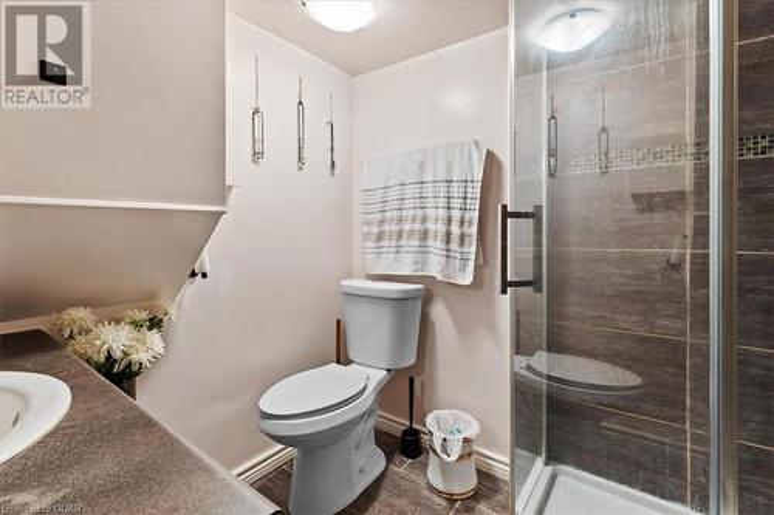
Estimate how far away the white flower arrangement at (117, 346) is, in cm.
97.3
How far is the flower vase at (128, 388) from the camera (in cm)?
105.8
